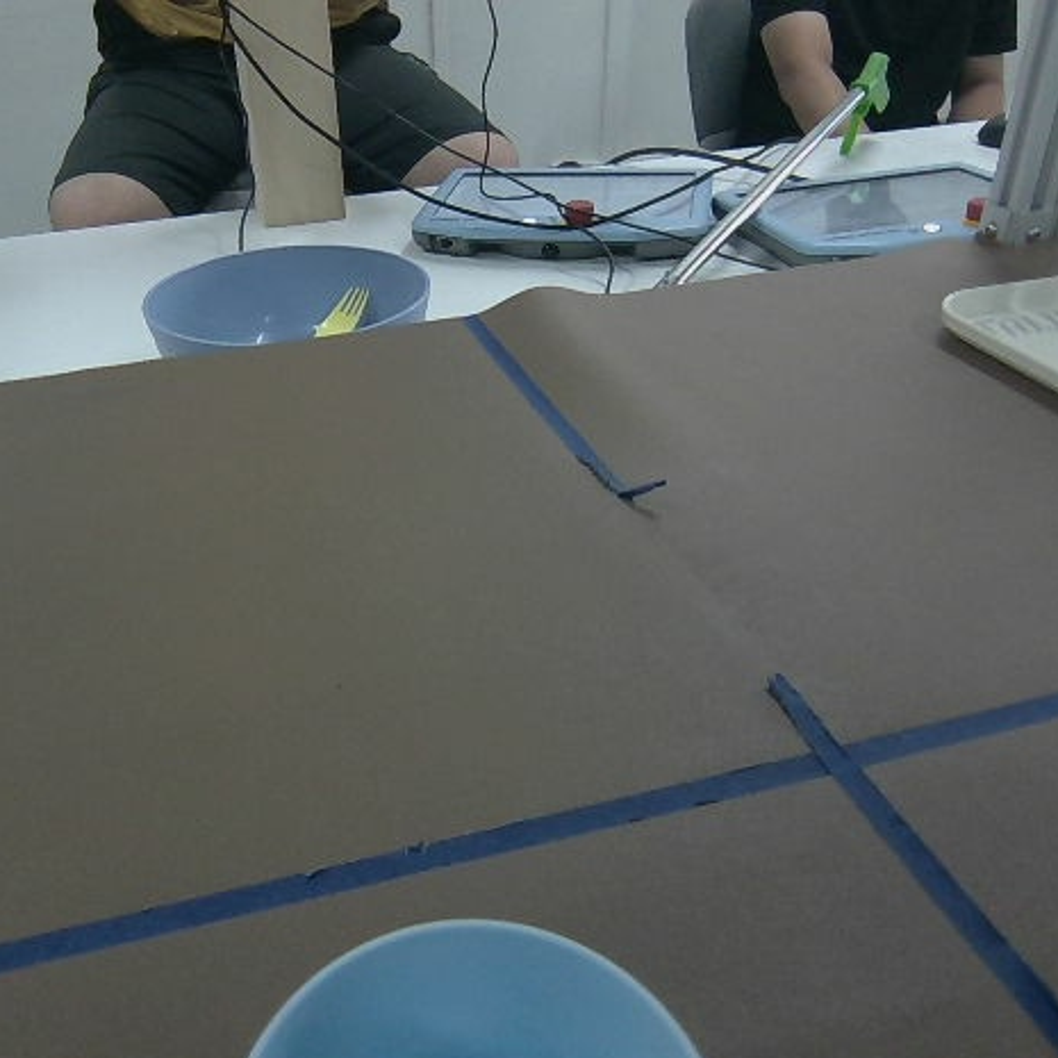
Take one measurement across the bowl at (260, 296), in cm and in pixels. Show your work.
Physical size ≈ 19.8 cm
Opposite edges: (144, 314), (425, 274)
Apparent size = √((425 − 144)² + (314 − 274)²) = 284 px
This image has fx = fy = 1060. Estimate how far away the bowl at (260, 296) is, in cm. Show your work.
Depth = focal length × physical size ÷ apparent size = 1060 × 19.8 ÷ 284 = 73.9 cm
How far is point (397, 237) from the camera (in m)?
1.126
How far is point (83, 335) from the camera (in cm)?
93.6
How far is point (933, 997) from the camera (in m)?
0.263
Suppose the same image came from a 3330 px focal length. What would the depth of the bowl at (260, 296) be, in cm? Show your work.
Depth = focal length × physical size ÷ apparent size = 3330 × 19.8 ÷ 284 = 232.2 cm
